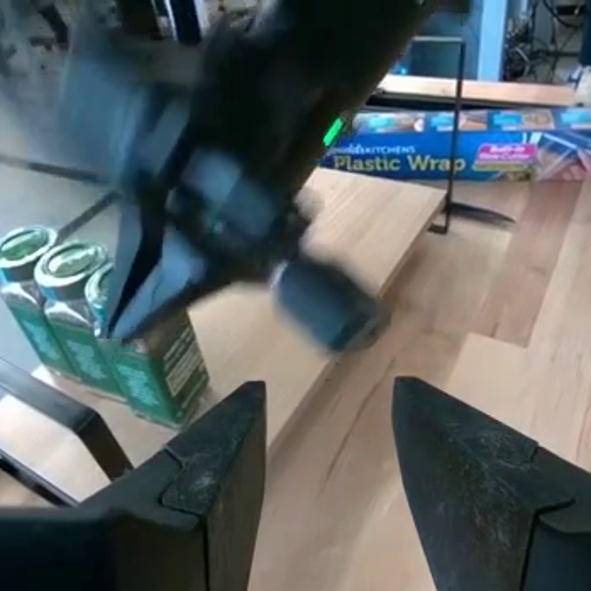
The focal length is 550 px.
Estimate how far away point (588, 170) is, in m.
0.565
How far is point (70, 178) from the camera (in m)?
2.686
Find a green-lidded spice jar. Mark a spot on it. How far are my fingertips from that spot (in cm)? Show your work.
Where the fingertips would meet: at (325, 405), depth ≈ 11.0 cm
Green-lidded spice jar: at (21, 248), depth ≈ 34.1 cm
Ahead = object depth - fingertip depth = 34.1 - 11.0 = 23.1 cm
Right of the fingertips ≈ -16.8 cm
Down from the fingertips ≈ -5.7 cm
Total distance = √(ahead² + right² + down²) = √(23.1² + (-16.8)² + (-5.7)²) = 29.1 cm
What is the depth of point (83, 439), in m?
0.199
